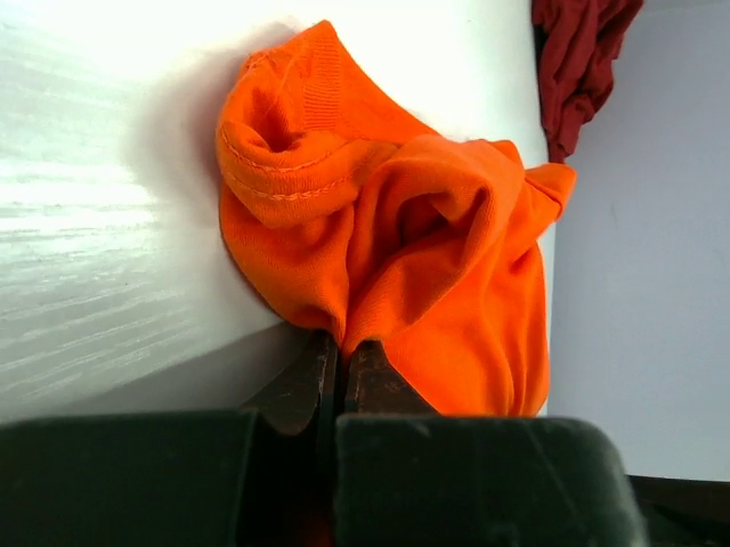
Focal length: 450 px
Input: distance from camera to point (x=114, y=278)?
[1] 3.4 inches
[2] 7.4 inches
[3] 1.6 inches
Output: 1
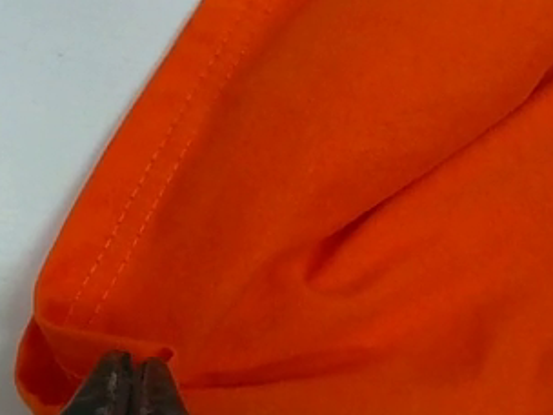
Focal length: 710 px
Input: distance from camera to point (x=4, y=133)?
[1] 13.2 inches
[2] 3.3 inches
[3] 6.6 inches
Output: 3
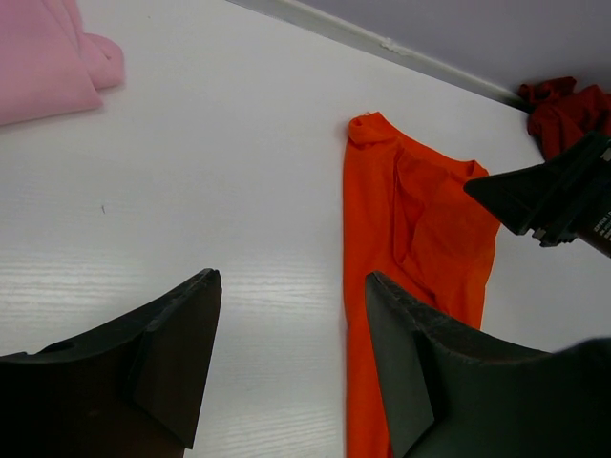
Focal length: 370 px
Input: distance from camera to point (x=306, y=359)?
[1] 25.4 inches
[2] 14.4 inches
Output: 2
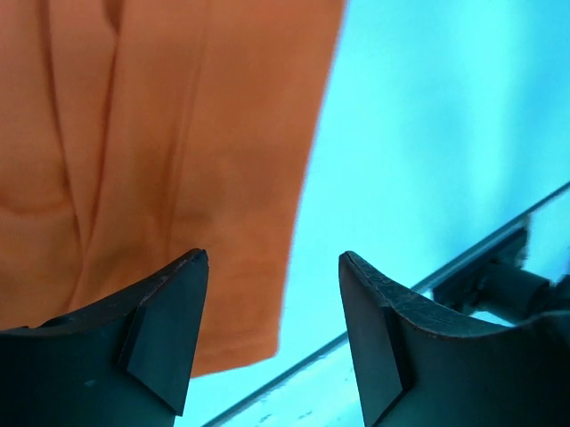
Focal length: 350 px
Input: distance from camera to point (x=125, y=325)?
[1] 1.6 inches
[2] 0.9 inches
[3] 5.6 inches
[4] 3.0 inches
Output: 4
